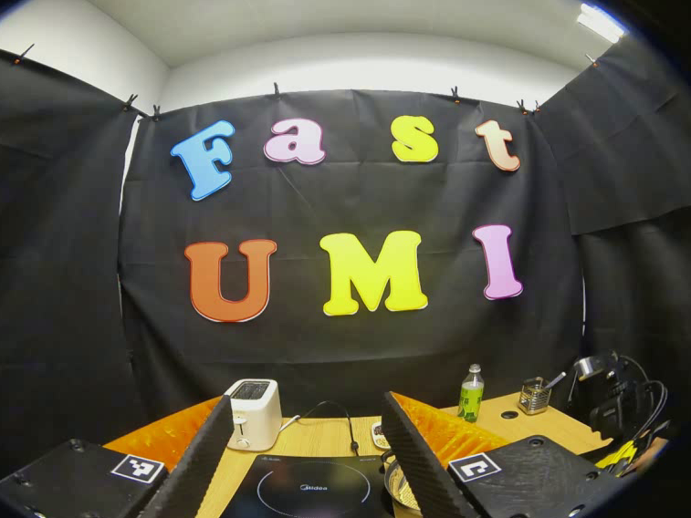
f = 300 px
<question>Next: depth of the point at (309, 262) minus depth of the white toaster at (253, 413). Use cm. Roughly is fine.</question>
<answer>With the white toaster at (253, 413) set to zero depth, the point at (309, 262) sits at 41 centimeters.</answer>
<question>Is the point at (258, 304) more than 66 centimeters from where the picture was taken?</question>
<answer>yep</answer>
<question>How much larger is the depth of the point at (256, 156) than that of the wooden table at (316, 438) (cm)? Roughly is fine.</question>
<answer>From the viewpoint, the point at (256, 156) is farther than the wooden table at (316, 438) by approximately 36 centimeters.</answer>
